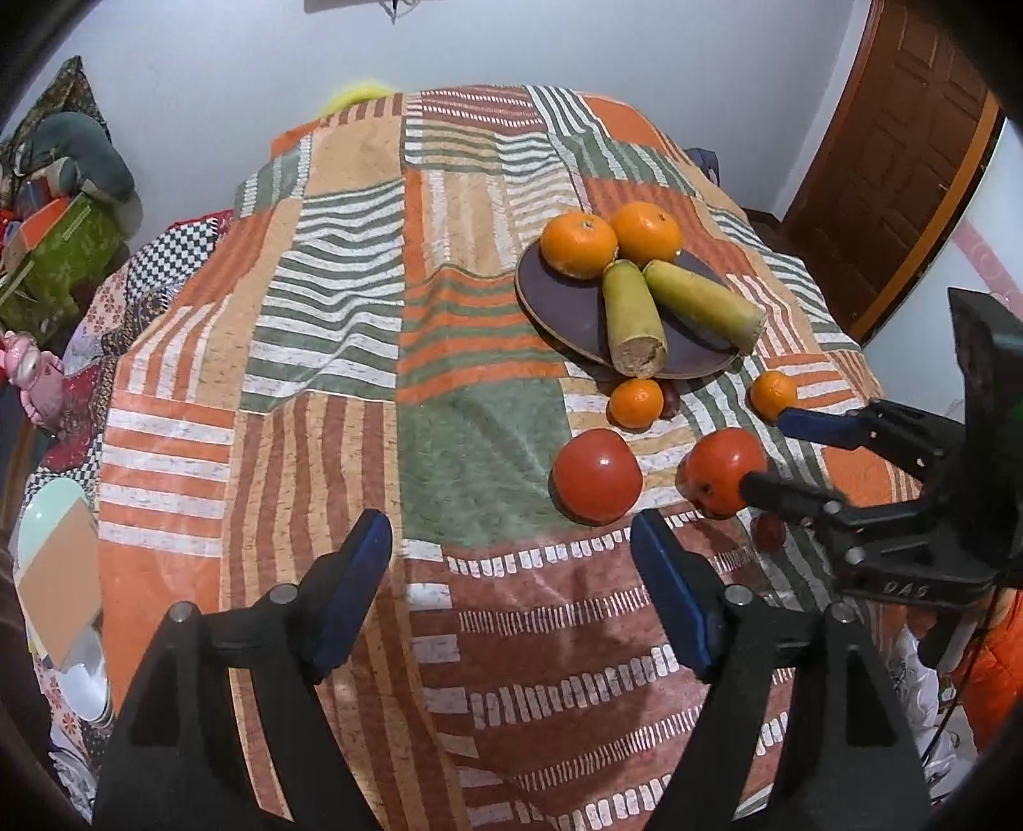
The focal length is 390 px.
**In a nearest-first ordering of the small orange fruit located at (x=577, y=243) and the tomato located at (x=598, y=477) by distance from the camera, would placing the tomato located at (x=598, y=477) first be wrong or correct?**
correct

**If someone wrongly assumed the tomato located at (x=598, y=477) and the small orange fruit located at (x=577, y=243) were equally far from the camera, would they overestimate or underestimate how big the tomato located at (x=598, y=477) is compared with the small orange fruit located at (x=577, y=243)?**
overestimate

